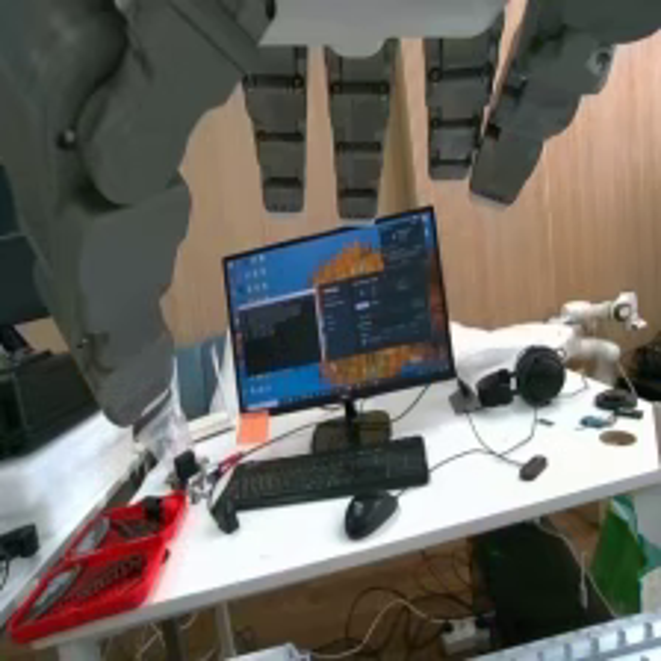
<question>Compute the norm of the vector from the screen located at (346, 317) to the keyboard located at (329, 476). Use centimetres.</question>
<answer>~30.6 centimetres</answer>
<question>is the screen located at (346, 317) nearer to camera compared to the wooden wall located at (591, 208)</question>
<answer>yes</answer>
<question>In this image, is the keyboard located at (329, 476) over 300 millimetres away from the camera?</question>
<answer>yes</answer>
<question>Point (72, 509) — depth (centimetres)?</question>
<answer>92.5 centimetres, roughly.</answer>
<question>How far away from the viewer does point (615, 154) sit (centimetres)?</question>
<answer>It's roughly 261.3 centimetres from the lens.</answer>
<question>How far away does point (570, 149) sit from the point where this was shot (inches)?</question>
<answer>Looks like 100.8 inches.</answer>
